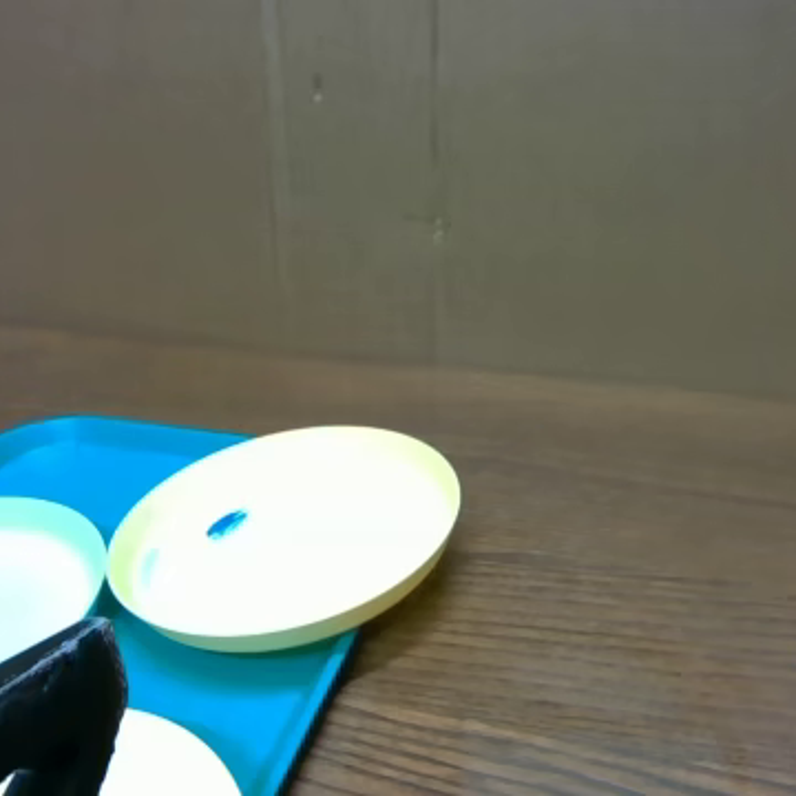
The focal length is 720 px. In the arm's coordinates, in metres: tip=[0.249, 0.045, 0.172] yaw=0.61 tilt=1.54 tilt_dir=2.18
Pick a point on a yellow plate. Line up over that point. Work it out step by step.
Yellow plate: pixel (288, 533)
Where the gripper would land: below the picture
Error right in the picture ≈ -0.098 m
Error up in the picture ≈ 0.260 m
Picture right, in the arm's axes = (cos(yaw), sin(yaw)) = (cos(0.61), sin(0.61)) = (0.820, 0.573)
Picture up, in the arm's axes = (-sin(yaw), cos(yaw)) = (-0.573, 0.820)
Move = error right × picture right + error up × picture up = -0.098 × (0.820, 0.573) + 0.260 × (-0.573, 0.820) = (-0.229, 0.157) m
Goal = tip + move = (0.249, 0.045) + (-0.229, 0.157) = (0.020, 0.202) m
Length of the move = √((-0.229)² + 0.157²) = 0.278 m
Lined up before moving (within 0.02 m)? 0.278 ≥ 0.02, so no
